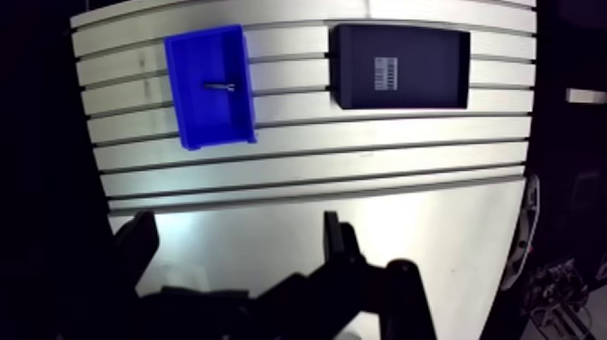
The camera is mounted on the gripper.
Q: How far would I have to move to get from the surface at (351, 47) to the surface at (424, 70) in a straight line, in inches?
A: Around 4.8 in, point to point.
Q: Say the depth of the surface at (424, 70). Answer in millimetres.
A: The depth is 497 mm.
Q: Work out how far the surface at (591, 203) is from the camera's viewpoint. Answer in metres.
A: The camera is 1.845 m from the surface at (591, 203).
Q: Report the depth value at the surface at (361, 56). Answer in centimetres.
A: The camera is 48.4 cm from the surface at (361, 56).
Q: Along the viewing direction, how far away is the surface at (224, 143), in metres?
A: It's 0.490 m away.
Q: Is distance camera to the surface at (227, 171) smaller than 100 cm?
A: Yes
